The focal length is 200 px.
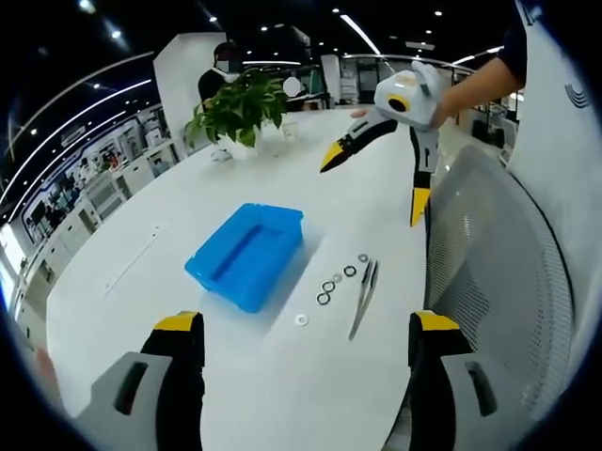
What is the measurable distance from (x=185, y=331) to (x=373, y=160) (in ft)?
1.986

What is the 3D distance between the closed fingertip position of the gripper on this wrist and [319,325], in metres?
0.119

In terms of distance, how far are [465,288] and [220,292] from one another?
332mm

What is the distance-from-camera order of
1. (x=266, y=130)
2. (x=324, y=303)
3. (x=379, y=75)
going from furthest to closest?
(x=379, y=75), (x=266, y=130), (x=324, y=303)

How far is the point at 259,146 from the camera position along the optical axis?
0.733 m

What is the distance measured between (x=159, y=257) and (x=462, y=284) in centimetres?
56.5

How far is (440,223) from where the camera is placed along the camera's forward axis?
310 mm

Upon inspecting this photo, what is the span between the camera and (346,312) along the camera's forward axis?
0.737 ft

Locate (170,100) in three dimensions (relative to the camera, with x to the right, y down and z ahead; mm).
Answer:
(-2477, -2356, 2488)

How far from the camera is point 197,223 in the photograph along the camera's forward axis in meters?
0.424

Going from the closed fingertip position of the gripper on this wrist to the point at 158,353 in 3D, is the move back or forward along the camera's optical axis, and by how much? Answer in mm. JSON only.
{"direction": "back", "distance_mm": 62}

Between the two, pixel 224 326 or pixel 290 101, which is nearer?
pixel 224 326

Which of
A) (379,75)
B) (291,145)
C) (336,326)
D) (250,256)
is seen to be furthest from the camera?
(379,75)

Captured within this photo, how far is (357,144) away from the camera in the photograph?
0.256m

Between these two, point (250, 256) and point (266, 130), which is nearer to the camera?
point (250, 256)

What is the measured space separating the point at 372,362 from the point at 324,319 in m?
0.080

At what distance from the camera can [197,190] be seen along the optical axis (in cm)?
57.4

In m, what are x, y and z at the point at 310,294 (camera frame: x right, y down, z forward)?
(0.009, 0.090, 0.252)

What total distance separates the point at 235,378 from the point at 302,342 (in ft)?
0.306

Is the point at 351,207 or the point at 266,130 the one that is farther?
the point at 266,130

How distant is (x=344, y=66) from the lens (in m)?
4.460

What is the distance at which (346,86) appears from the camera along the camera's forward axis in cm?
494.4

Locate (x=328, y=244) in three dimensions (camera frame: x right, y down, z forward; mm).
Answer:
(40, 29, 318)

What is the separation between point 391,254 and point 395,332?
0.125 meters

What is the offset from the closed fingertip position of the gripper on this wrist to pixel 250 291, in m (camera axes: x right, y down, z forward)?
(-0.066, 0.017, 0.101)

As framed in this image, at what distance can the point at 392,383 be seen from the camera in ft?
0.476

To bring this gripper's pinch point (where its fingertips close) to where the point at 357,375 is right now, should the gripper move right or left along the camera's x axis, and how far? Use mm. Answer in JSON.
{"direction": "right", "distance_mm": 54}
